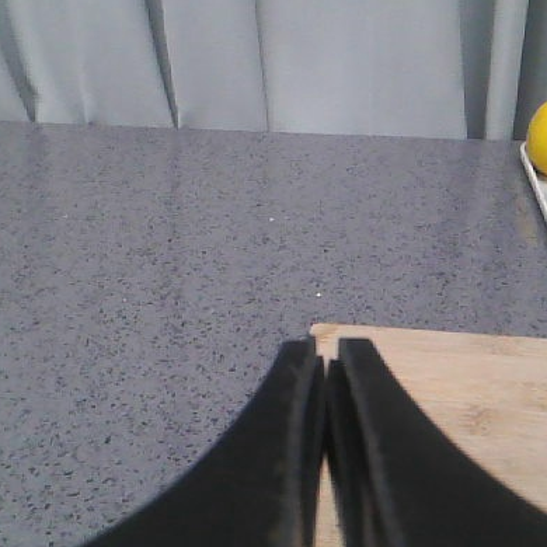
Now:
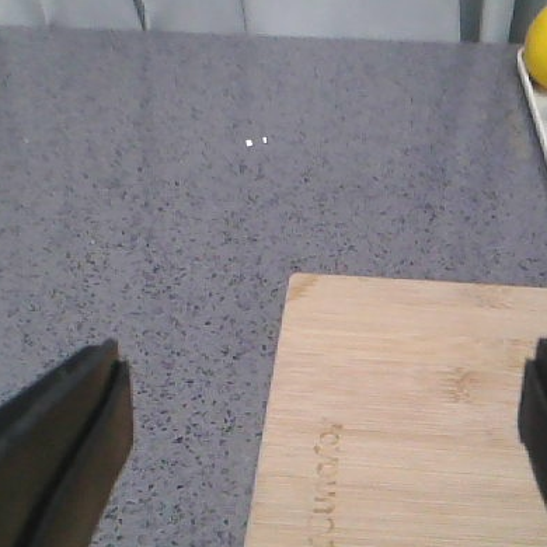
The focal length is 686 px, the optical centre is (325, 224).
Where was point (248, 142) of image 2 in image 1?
[271, 219]
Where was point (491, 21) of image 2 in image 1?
[495, 122]
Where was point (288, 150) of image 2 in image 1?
[308, 226]
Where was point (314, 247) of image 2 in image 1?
[334, 306]
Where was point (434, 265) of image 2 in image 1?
[448, 324]
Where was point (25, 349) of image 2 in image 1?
[59, 390]
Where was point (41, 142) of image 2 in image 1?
[79, 217]
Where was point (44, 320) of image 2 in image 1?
[77, 365]
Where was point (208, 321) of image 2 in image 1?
[232, 368]
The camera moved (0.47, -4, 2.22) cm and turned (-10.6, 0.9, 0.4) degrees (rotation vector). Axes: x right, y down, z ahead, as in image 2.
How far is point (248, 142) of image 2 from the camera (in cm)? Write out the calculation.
Same point in image 1: (271, 219)
Lens distortion: small
With the camera's turn undone = (271, 219) rotated by (10.6, -0.9, -0.4) degrees = (259, 91)
Parallax in y = 91 - 142 = -51 px
Pixels from centre = 91 - 224 = -133 px
Depth = (focal length * move down - pixels from centre * move ahead) / parallax = (686 * (-4) - (-133) * 2.22) / (-51) = (-2744 - (-295.26)) / (-51) = -2448.74 / (-51) = 48.0 cm
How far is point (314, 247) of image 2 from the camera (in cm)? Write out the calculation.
Same point in image 1: (334, 306)
Lens distortion: small
With the camera's turn undone = (334, 306) rotated by (10.6, -0.9, -0.4) degrees = (323, 179)
Parallax in y = 179 - 247 = -68 px
Pixels from centre = 179 - 224 = -45 px
Depth = (focal length * move down - pixels from centre * move ahead) / parallax = (686 * (-4) - (-45) * 2.22) / (-68) = (-2744 - (-99.9)) / (-68) = -2644.1 / (-68) = 38.9 cm
